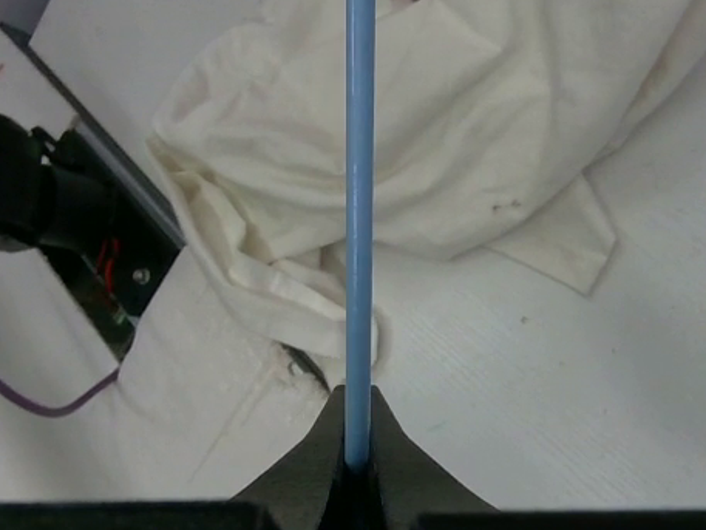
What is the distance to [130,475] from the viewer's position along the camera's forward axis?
484 mm

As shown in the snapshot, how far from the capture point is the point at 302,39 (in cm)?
39.6

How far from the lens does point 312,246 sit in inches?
15.01

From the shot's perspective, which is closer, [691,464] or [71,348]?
[691,464]

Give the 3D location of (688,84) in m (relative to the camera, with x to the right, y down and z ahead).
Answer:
(0.176, -0.094, 0.320)

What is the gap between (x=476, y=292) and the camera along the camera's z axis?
14.19 inches

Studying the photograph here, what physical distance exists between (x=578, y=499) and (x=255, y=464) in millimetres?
218

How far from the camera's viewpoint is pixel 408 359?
0.376 metres

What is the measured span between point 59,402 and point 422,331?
36.2 centimetres

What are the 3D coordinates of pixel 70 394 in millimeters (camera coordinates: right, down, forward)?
(-253, 116, 538)

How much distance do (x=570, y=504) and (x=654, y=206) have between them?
16.5 centimetres

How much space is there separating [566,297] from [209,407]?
26.7 centimetres

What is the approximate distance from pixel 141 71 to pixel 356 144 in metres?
0.518

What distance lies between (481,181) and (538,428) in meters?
0.139

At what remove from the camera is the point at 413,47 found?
336 mm

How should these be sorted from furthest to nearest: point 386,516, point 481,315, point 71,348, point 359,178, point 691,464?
1. point 71,348
2. point 481,315
3. point 691,464
4. point 359,178
5. point 386,516

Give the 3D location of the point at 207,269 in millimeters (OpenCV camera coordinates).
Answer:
(-91, 3, 384)

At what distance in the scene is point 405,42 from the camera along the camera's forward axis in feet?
1.115

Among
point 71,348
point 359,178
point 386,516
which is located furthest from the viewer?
point 71,348

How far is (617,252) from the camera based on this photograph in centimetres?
32.4

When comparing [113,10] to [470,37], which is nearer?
[470,37]

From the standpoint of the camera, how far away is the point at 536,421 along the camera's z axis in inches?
13.02

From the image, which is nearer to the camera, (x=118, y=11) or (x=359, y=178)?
(x=359, y=178)
